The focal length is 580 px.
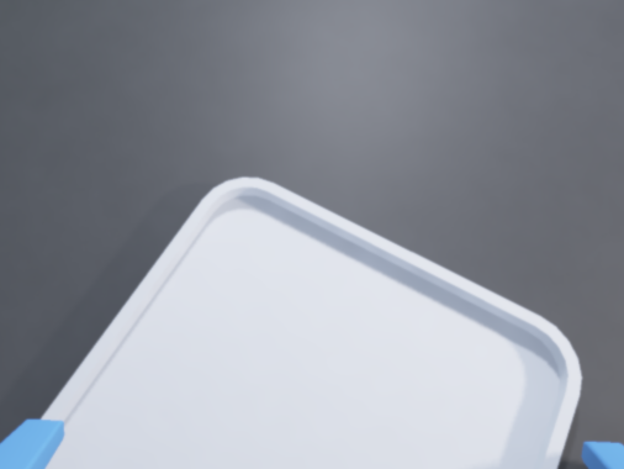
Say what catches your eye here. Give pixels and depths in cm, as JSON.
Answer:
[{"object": "tray", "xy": [306, 390], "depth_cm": 34.3}]

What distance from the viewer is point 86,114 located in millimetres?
424

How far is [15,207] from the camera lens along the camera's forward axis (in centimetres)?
38.8

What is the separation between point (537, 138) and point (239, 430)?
0.961 feet

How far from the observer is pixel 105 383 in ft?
1.110

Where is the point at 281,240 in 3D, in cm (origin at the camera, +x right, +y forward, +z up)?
(-2.0, 38.4, -0.3)

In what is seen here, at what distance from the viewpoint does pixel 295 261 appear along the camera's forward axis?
14.89 inches

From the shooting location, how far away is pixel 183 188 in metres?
0.401

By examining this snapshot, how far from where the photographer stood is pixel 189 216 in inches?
15.42

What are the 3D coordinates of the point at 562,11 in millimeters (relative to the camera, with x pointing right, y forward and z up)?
(214, 495, 190)

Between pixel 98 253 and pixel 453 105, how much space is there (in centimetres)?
28.0

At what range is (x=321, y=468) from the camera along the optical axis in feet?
1.069

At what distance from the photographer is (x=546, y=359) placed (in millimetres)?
359

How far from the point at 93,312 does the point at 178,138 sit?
13.8cm
